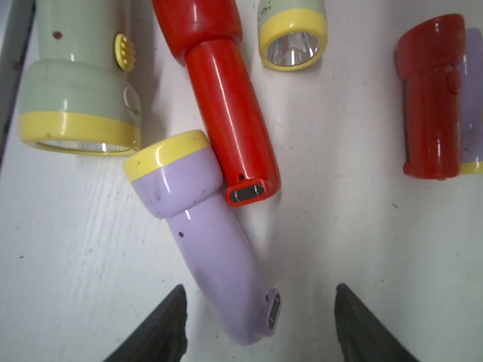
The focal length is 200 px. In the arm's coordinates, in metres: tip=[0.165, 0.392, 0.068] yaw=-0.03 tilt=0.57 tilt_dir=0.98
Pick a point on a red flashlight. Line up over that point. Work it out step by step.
Red flashlight: pixel (431, 46)
Going straight down, the gripper lands at: (249, 272)
Offset right in the image ≈ 0.143 m
Offset up in the image ≈ 0.150 m
Image right, in the arm's axes = (cos(yaw), sin(yaw)) = (cos(-0.03), sin(-0.03)) = (1.000, -0.030)
Image up, in the arm's axes = (-sin(yaw), cos(yaw)) = (0.030, 1.000)
Move = offset right × image right + offset up × image up = 0.143 × (1.000, -0.030) + 0.150 × (0.030, 1.000) = (0.147, 0.146) m
New position = tip + move = (0.165, 0.392) + (0.147, 0.146) = (0.312, 0.538) m
Length of the move = √(0.147² + 0.146²) = 0.207 m
Lined up to begin with (within 0.02 m)? 0.207 ≥ 0.02, so no
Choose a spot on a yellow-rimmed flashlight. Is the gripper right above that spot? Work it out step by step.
Yellow-rimmed flashlight: pixel (292, 23)
Going straight down, the gripper lands at: (249, 272)
Offset right in the image ≈ 0.022 m
Offset up in the image ≈ 0.137 m
Image right, in the arm's axes = (cos(yaw), sin(yaw)) = (cos(-0.03), sin(-0.03)) = (1.000, -0.030)
Image up, in the arm's axes = (-sin(yaw), cos(yaw)) = (0.030, 1.000)
Move = offset right × image right + offset up × image up = 0.022 × (1.000, -0.030) + 0.137 × (0.030, 1.000) = (0.026, 0.136) m
New position = tip + move = (0.165, 0.392) + (0.026, 0.136) = (0.191, 0.528) m
Length of the move = √(0.026² + 0.136²) = 0.138 m
Lined up (within 0.02 m)? 0.138 ≥ 0.02, so no
